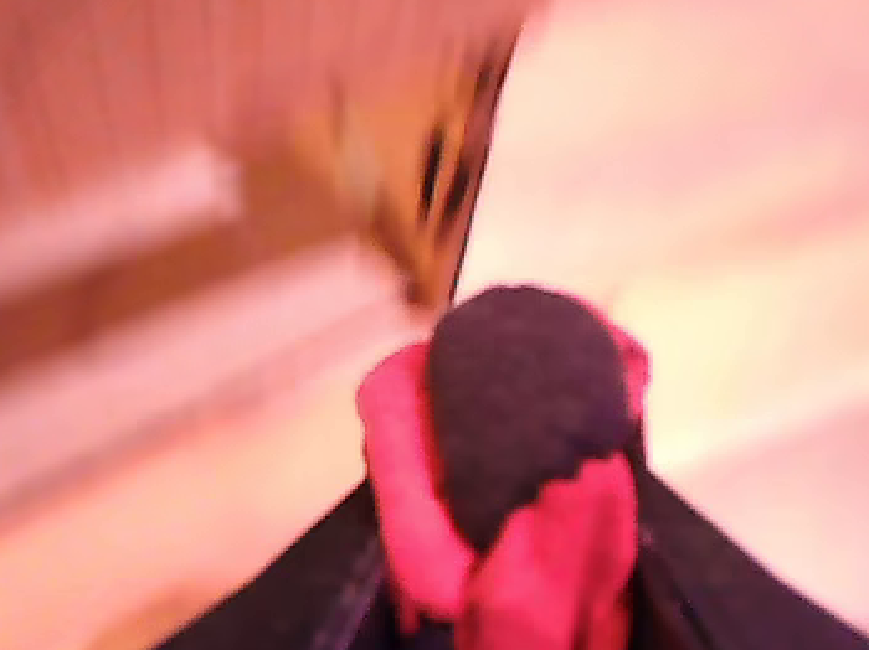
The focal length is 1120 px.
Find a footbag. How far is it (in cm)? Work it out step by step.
Pixel: (517, 494)
Edge pixels: (384, 544), (637, 555)
Apparent size = sqrt((637 - 384)^2 + (555 - 544)^2) = 253 px
True size: about 2.3 cm
Depth = focal length * true size / apparent size = 1120 * 2.3 / 253 = 10.2 cm
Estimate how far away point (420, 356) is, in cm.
11.2
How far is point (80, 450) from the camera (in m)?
0.241
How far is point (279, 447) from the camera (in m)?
0.255
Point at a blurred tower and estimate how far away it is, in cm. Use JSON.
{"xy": [105, 125], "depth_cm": 15.1}
